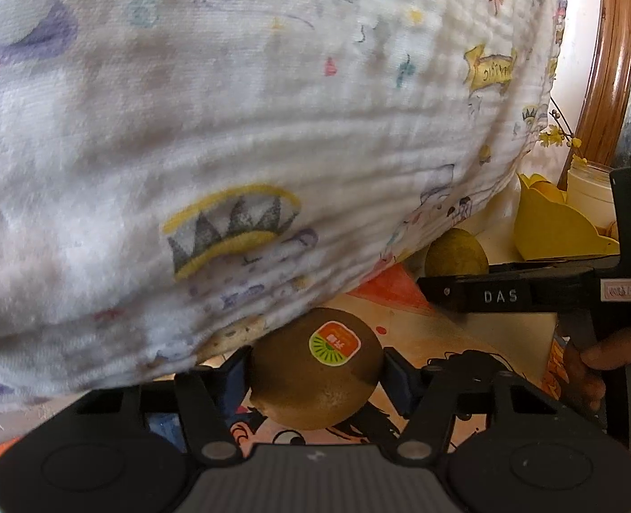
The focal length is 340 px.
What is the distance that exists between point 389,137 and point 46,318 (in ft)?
0.336

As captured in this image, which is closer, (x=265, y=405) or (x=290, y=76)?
(x=290, y=76)

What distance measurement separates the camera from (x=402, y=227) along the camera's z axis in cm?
14.5

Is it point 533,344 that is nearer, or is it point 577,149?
point 533,344

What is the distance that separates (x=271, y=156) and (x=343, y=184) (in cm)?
2.9

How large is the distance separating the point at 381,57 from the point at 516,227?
368 millimetres

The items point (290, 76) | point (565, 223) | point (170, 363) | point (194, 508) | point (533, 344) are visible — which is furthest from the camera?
point (565, 223)

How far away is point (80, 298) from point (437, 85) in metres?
0.120

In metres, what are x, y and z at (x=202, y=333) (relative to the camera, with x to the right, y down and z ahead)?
(-0.032, 0.021, 0.088)

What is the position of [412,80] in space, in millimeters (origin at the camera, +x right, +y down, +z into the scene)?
(30, -54, 89)

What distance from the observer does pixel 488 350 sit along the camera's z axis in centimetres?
21.6

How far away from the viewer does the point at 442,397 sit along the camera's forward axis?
8.0 centimetres

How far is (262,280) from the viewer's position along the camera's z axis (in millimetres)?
93

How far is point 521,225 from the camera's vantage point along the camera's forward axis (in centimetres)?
34.7

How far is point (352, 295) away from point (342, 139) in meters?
0.146

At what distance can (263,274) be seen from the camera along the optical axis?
9.2 cm

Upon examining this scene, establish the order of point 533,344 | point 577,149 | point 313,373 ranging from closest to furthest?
point 313,373
point 533,344
point 577,149

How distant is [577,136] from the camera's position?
1.250 feet

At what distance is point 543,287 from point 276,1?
0.182 meters

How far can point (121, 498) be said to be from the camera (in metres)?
0.039

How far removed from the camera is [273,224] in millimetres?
83

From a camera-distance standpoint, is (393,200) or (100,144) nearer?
(100,144)

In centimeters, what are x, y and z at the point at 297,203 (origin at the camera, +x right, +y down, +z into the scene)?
(-0.5, -1.4, 8.5)
